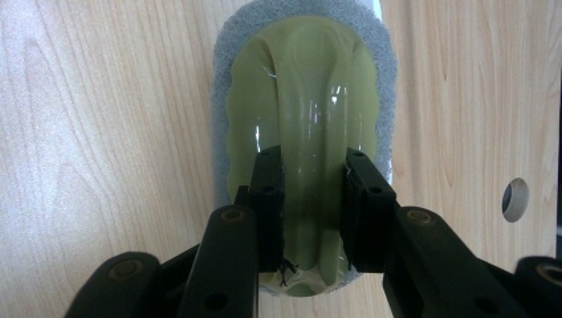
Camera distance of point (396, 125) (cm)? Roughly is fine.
23 cm or so.
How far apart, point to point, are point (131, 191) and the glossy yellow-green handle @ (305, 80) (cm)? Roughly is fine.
I get 12 cm.
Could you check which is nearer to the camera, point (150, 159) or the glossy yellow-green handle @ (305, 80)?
Looks like the glossy yellow-green handle @ (305, 80).
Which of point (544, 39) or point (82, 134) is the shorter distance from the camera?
That's point (82, 134).
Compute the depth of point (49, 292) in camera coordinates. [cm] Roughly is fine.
Somewhere near 15 cm.
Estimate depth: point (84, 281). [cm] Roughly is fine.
15 cm from the camera.
